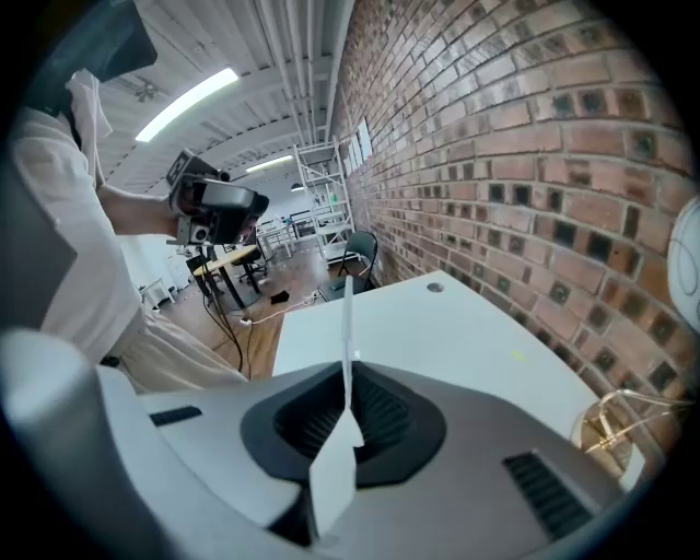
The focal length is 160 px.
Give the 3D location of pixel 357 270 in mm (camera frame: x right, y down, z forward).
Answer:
(120, -104, 2568)

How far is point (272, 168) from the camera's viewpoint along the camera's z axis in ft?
12.850

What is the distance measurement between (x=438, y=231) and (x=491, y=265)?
28.1 cm

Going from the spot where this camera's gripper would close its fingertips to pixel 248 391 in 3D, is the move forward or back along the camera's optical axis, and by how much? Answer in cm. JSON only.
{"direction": "back", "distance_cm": 4.7}

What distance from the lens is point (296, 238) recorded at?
4943mm

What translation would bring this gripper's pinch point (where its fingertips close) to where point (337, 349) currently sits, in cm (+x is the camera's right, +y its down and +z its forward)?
(-2.3, 12.6, 28.1)

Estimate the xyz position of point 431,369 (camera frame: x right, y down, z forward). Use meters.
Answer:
(0.166, 0.186, 0.288)

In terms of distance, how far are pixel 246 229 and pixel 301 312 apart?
14.75 inches

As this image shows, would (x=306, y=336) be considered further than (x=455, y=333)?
Yes

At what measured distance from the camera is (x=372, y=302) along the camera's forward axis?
20.53 inches

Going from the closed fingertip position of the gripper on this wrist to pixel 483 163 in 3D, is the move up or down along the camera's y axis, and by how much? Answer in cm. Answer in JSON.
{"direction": "up", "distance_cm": 35.7}

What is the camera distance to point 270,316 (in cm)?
189.5

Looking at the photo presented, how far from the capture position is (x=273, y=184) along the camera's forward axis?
4141mm

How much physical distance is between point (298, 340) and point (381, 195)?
44.13 inches

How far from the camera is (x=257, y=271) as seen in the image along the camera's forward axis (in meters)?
3.422

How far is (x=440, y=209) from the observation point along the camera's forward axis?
1.863ft

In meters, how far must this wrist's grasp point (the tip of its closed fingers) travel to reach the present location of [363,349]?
0.294

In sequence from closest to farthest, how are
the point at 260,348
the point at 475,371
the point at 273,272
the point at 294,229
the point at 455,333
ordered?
the point at 475,371 < the point at 455,333 < the point at 260,348 < the point at 273,272 < the point at 294,229

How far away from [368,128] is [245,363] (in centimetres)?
220.4

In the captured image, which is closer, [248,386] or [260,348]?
[248,386]

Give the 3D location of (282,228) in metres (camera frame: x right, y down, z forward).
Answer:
(-1.633, -1.210, 3.786)

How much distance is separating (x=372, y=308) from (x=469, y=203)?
0.450 metres

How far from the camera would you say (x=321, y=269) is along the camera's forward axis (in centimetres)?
288.2

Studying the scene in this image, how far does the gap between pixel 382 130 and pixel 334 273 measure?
2.040 m

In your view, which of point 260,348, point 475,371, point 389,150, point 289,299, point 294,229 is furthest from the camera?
point 294,229

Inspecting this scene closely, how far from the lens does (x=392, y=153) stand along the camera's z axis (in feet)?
2.531

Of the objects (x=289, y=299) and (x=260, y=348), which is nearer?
(x=260, y=348)
